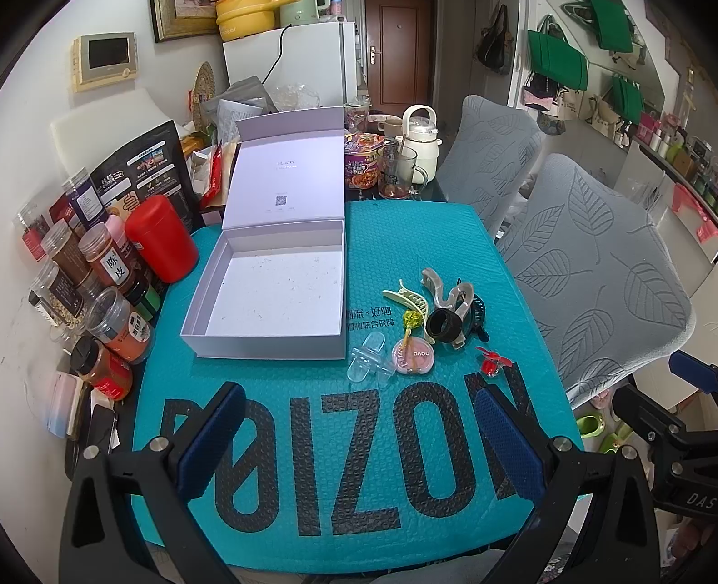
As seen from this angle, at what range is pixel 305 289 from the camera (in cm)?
42.8

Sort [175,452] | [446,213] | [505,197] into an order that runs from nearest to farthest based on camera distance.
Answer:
[175,452], [446,213], [505,197]

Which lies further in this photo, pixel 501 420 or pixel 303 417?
pixel 303 417

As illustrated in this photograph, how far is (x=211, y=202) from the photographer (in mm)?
504

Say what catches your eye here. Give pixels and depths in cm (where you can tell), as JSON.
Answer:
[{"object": "red canister", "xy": [161, 238], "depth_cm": 38.7}, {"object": "spice jar", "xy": [109, 263]}, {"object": "teal bubble mailer", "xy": [405, 250], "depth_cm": 47.7}, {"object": "clear clip", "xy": [366, 364]}, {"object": "pale lilac box", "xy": [272, 290], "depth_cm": 42.7}, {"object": "pink round compact", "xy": [413, 355], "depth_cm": 34.1}]

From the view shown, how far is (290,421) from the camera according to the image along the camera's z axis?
0.987ft

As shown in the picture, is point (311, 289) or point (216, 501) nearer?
point (216, 501)

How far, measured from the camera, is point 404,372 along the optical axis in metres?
0.33

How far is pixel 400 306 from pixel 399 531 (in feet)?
0.99

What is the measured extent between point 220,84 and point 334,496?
4.275ft

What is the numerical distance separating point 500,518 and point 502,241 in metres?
0.55

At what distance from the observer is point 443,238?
48.9 centimetres

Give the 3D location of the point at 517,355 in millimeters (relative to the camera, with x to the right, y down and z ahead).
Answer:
(226, 89, 343)

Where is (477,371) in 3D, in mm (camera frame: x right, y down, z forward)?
(157, 104, 336)

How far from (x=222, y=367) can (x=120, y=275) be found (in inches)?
9.28

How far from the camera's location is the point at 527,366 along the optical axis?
1.082ft

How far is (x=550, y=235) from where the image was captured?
0.45m

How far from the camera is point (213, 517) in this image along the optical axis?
211 millimetres
